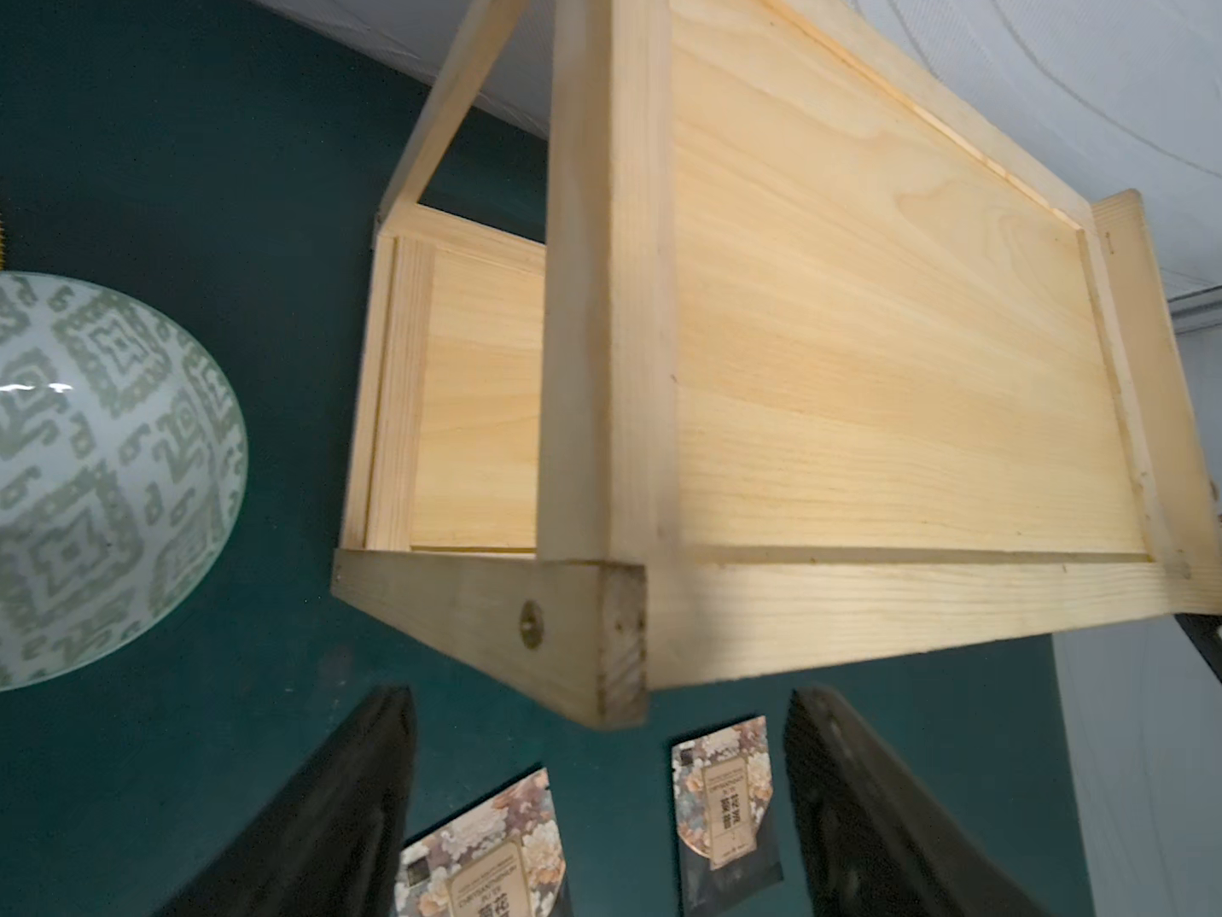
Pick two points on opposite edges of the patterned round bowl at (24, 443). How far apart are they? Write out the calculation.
True span ≈ 11.9 cm
Edge pixels: (20, 273), (20, 686)
Span in pixels = 686 - 273 = 413 px
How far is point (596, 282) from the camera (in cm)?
10.1
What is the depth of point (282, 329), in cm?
27.1
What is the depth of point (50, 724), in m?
0.205
